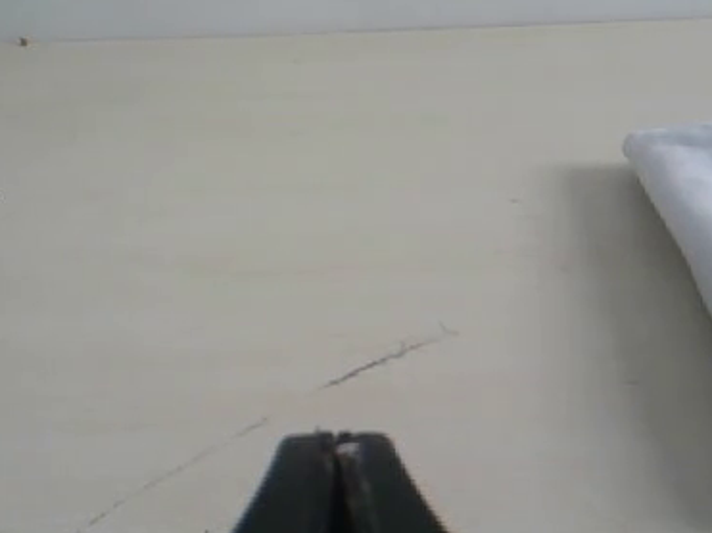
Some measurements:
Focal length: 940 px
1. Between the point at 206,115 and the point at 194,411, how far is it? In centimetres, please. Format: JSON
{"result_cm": 25.0}
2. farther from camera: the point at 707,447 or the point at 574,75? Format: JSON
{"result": "point at 574,75"}
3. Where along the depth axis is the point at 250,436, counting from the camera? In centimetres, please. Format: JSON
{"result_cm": 35.0}
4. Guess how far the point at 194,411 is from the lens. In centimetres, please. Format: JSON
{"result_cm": 36.2}
